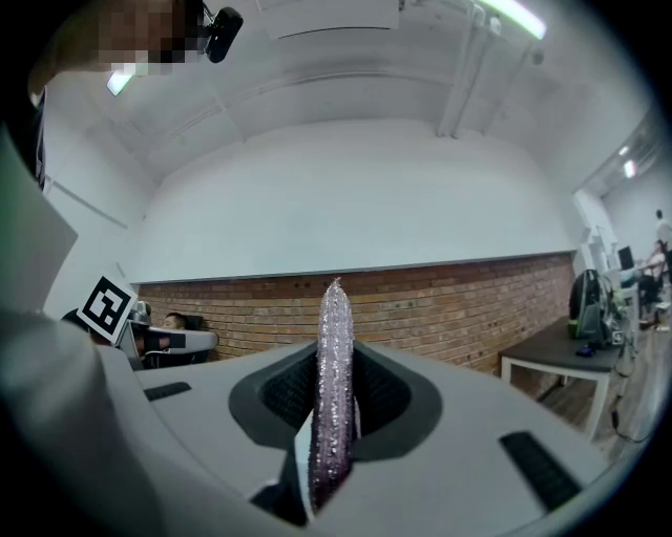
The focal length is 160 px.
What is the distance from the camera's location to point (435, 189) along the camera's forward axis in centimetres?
100.0

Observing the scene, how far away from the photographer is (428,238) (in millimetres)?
894

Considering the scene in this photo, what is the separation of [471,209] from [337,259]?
1057 mm

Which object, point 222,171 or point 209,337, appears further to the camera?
point 222,171

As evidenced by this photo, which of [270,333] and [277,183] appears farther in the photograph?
[277,183]

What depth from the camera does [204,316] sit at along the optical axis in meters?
1.017

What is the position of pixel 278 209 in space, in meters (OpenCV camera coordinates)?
(-0.418, -0.393, 1.056)

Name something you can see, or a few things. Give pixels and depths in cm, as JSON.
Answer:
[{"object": "scrubber", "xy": [333, 393], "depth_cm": 6.4}]

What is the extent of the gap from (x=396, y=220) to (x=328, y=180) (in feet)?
1.894

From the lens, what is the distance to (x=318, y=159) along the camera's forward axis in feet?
3.864

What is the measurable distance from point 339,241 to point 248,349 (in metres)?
0.946

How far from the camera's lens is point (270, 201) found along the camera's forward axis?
42.77 inches

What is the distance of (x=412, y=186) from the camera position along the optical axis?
1.021 meters

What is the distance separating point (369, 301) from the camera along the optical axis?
0.955m

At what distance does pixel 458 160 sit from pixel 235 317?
7.386 feet

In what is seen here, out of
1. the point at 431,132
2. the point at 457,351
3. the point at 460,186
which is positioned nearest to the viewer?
the point at 457,351

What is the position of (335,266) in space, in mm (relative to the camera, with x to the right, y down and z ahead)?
(-13, 13, 894)

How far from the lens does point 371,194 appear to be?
1.024 m
